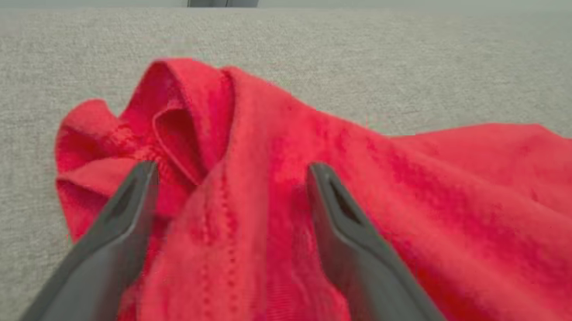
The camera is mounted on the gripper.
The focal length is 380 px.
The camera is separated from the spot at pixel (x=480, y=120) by 22.7 cm.
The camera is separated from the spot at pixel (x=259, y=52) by 20.6 cm.
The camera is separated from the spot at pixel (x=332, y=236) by 8.5 cm.
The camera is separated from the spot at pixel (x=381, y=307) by 7.1 cm.
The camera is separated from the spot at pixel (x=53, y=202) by 11.4 cm.
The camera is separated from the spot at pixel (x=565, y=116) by 26.3 cm.
